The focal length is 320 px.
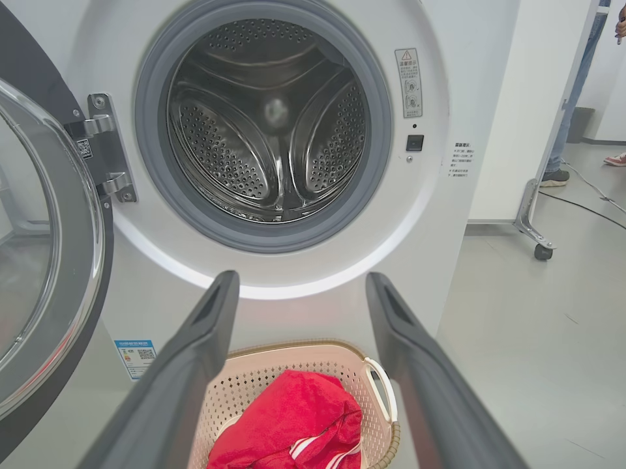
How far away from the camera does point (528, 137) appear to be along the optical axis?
40.66 inches

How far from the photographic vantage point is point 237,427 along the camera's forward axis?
46.5 centimetres

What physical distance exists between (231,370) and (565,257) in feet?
4.11

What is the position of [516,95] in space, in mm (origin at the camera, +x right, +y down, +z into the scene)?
(618, -422, 968)

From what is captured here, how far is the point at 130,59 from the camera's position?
1.183ft

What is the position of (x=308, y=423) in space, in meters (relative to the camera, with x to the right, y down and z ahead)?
(-0.006, 0.284, 0.459)

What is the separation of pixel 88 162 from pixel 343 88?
32.2 cm

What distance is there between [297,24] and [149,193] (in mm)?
294

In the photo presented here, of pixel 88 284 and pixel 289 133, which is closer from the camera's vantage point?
pixel 88 284

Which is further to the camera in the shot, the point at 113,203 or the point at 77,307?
the point at 113,203

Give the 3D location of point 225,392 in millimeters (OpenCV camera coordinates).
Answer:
(-146, 266, 515)

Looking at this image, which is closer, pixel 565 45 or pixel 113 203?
pixel 113 203

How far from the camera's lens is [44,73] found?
288mm

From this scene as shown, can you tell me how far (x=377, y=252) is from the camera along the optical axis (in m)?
0.47

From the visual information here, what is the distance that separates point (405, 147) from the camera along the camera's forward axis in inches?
16.31

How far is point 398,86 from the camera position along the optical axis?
14.99 inches

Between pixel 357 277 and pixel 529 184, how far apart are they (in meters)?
0.95

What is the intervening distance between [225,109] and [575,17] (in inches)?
40.67

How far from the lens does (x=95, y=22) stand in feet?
1.08

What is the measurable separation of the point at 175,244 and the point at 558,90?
1164 mm

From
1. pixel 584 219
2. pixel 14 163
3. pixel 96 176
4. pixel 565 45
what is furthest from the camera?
pixel 584 219

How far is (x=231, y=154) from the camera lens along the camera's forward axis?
493 millimetres

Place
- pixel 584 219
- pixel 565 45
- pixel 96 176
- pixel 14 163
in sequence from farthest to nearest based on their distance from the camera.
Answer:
pixel 584 219 > pixel 565 45 > pixel 96 176 > pixel 14 163
